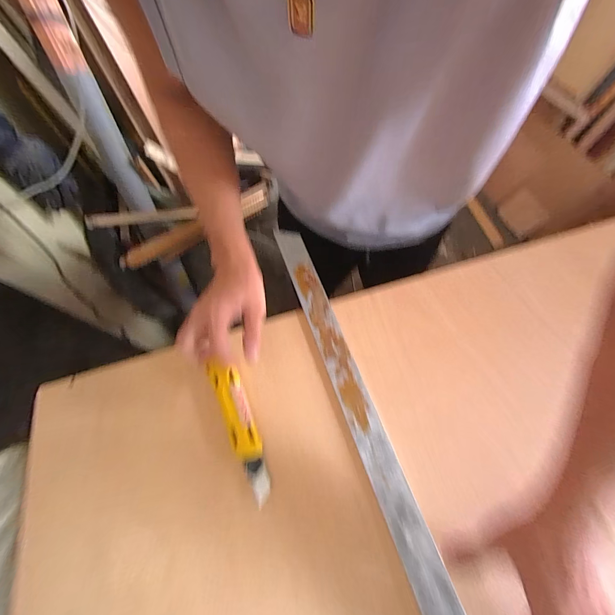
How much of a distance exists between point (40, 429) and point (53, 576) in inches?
6.15

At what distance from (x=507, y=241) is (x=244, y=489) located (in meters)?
1.543

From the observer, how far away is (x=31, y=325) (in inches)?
64.53

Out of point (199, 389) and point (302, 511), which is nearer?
point (302, 511)

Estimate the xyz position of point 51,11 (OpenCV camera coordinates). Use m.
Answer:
(-0.471, -0.545, 0.530)

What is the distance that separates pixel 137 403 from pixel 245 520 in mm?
193

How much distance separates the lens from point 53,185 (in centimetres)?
61.3

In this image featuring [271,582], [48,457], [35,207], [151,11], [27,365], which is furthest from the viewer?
[27,365]

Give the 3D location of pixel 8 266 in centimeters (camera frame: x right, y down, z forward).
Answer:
(-57.0, -7.9, 55.0)

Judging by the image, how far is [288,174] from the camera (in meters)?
0.312

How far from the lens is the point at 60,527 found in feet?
1.000

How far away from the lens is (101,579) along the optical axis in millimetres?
286

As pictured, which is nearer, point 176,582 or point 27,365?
point 176,582

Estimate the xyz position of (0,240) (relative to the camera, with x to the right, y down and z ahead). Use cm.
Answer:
(-57.3, -12.5, 53.7)

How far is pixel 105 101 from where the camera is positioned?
63.8 cm

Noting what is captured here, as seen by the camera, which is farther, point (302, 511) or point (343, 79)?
point (302, 511)

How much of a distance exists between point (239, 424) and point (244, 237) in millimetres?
221

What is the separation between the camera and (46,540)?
301 mm

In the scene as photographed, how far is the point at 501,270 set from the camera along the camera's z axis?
42.6 centimetres

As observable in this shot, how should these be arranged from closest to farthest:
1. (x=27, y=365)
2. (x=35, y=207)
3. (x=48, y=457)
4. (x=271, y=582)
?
(x=271, y=582)
(x=48, y=457)
(x=35, y=207)
(x=27, y=365)

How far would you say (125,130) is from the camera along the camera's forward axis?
0.695 metres

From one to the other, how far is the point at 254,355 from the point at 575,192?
1.578 meters

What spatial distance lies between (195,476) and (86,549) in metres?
0.119
